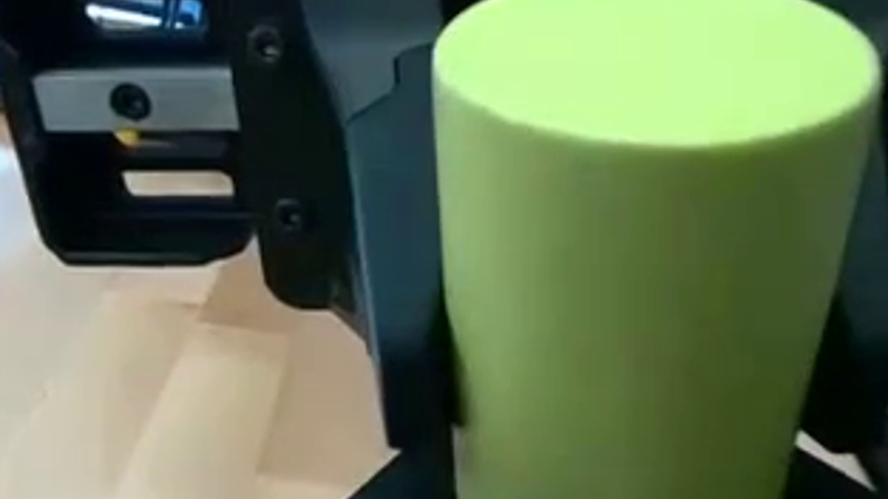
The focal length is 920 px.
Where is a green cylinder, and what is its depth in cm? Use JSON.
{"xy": [656, 97], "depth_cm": 5.7}
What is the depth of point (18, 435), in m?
0.341
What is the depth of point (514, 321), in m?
0.064
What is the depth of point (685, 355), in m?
0.062
